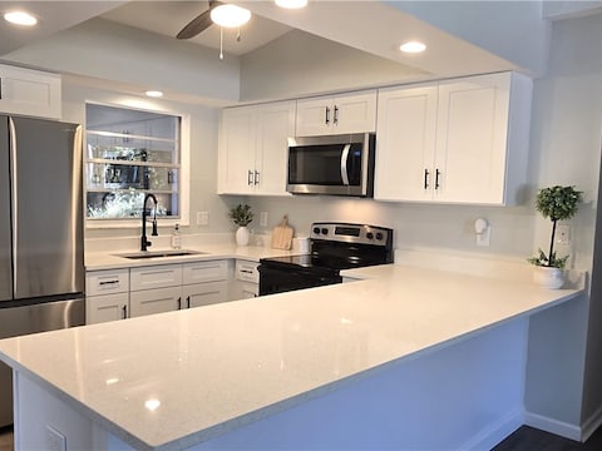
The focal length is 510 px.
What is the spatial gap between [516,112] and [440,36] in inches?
35.9

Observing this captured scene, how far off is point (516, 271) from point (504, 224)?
0.29m

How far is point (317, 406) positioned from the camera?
178cm

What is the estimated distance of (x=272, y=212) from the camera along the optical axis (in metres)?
4.54

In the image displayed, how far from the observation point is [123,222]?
400cm

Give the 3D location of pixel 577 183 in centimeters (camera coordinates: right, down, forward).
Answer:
(152, -23, 281)

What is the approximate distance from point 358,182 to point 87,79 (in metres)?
1.91

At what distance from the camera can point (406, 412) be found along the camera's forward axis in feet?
7.13

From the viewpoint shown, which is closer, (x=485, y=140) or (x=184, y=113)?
(x=485, y=140)

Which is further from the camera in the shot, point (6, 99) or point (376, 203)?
point (376, 203)

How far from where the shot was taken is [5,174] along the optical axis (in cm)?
273

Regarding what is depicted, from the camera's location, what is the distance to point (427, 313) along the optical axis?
2.06 meters

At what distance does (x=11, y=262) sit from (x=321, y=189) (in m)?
1.92

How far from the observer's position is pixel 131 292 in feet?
11.3

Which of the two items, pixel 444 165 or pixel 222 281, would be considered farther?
pixel 222 281

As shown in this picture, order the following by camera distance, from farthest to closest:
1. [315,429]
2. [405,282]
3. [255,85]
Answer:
[255,85] > [405,282] > [315,429]

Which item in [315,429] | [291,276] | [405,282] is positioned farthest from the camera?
[291,276]

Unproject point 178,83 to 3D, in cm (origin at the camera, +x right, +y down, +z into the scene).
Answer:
(-90, -105, 379)

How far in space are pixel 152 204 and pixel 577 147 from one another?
3075mm

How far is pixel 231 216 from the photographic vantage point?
469cm

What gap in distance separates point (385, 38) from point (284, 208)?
2.42 m

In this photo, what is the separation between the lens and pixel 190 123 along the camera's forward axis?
433cm

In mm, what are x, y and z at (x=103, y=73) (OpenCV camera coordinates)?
(-1297, -1001, 3400)
